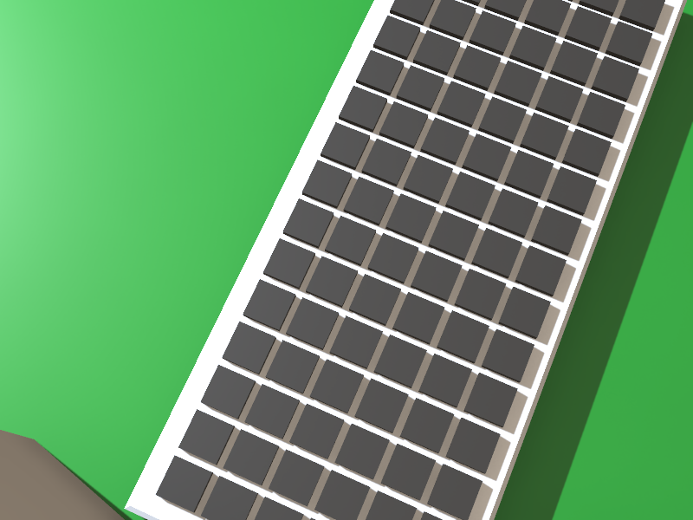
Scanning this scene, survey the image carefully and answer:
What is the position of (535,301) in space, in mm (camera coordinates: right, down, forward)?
(76, 16, 351)

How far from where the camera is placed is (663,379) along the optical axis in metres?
0.358

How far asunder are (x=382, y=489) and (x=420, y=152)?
0.140m

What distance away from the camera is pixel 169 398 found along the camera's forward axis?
357 mm

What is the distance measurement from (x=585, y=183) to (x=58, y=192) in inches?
8.91

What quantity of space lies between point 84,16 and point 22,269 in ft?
0.409

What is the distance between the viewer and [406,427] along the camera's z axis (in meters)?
0.336

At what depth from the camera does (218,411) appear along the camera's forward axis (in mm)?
341

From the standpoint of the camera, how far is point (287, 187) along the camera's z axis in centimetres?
36.8

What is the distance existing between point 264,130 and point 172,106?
44 millimetres

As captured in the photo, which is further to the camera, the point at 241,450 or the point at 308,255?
the point at 308,255

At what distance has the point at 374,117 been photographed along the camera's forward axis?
37.5 centimetres

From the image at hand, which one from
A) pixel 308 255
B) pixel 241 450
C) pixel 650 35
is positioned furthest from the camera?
pixel 650 35

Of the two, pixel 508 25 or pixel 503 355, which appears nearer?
pixel 503 355

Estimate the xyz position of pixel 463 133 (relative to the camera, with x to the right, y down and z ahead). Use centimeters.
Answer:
(5.0, -5.4, 37.2)

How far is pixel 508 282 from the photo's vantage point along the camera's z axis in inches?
14.02

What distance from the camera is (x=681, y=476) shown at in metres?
0.347

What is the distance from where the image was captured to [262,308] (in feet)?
1.148

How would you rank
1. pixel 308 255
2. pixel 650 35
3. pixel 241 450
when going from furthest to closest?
pixel 650 35 > pixel 308 255 > pixel 241 450

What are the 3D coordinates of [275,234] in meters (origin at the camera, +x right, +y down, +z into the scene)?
(-0.030, -0.011, 0.362)

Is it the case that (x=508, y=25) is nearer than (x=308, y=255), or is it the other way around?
(x=308, y=255)

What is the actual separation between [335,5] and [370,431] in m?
0.199

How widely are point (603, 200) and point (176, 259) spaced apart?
0.182 m
